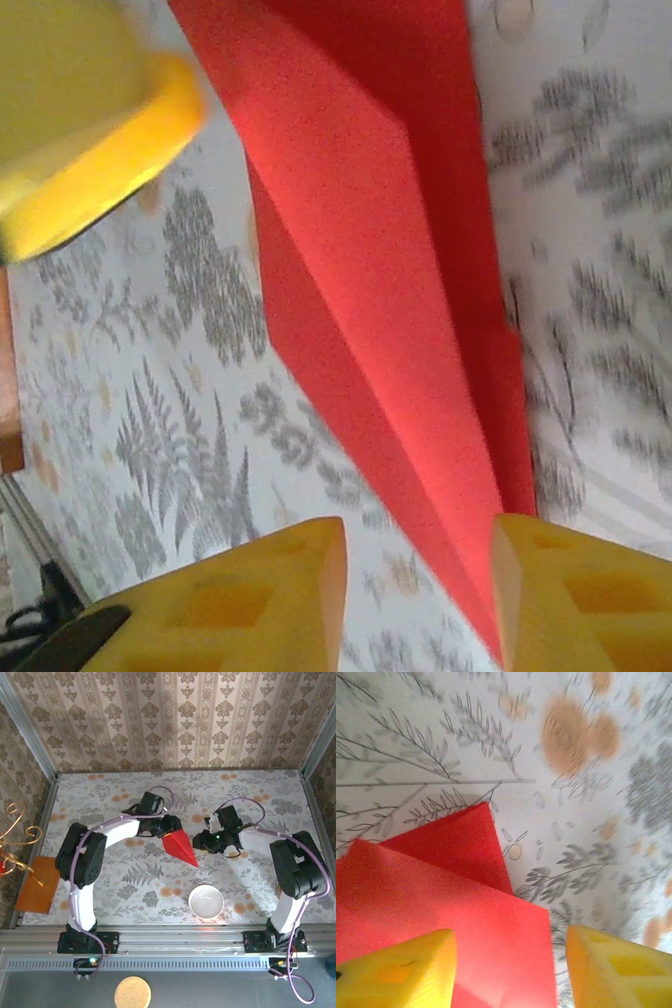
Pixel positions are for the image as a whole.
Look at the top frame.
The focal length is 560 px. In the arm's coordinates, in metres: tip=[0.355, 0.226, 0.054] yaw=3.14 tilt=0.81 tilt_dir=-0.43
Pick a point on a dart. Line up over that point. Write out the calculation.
Dart: pixel (380, 232)
Where the gripper would land: (547, 470)
Gap right in the image: about -0.039 m
Gap up in the image: about 0.054 m
Image right, in the arm's axes = (cos(yaw), sin(yaw)) = (cos(3.14), sin(3.14)) = (-1.000, 0.002)
Image up, in the arm's axes = (-sin(yaw), cos(yaw)) = (-0.002, -1.000)
Move = gap right * image right + gap up * image up = -0.039 * (-1.000, 0.002) + 0.054 * (-0.002, -1.000) = (0.039, -0.054) m
New position = tip + move = (0.355, 0.226) + (0.039, -0.054) = (0.394, 0.172) m
Length of the move = sqrt(0.039^2 + (-0.054)^2) = 0.067 m
Lined up before moving (within 0.02 m)? 0.067 >= 0.02, so no
